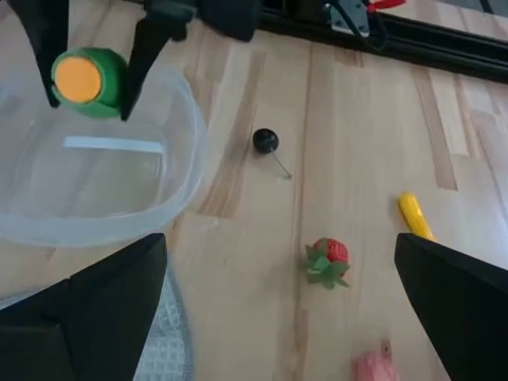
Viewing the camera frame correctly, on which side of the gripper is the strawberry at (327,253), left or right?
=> Right.
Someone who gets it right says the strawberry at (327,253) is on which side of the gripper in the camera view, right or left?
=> Right.
